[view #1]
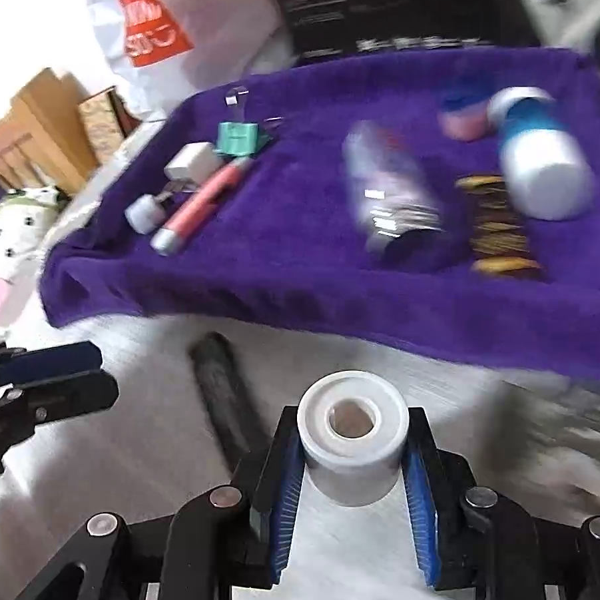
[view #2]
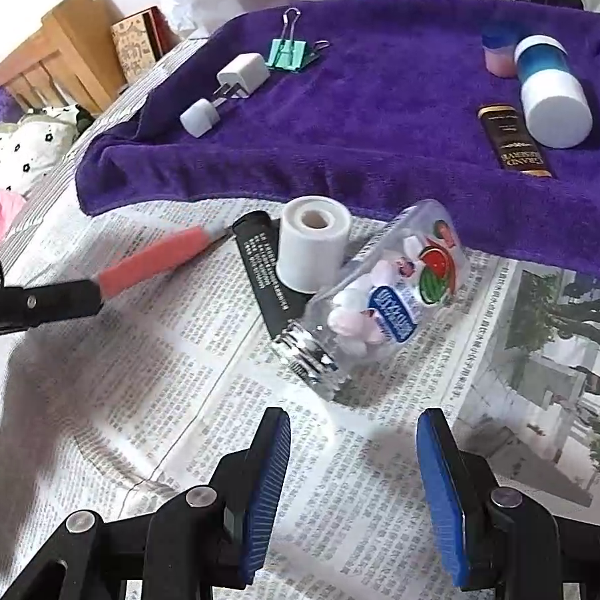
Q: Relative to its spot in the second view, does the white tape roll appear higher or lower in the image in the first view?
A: lower
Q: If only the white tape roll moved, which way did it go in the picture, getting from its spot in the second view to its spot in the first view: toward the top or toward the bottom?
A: toward the bottom
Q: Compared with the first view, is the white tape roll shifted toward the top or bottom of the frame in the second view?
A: top
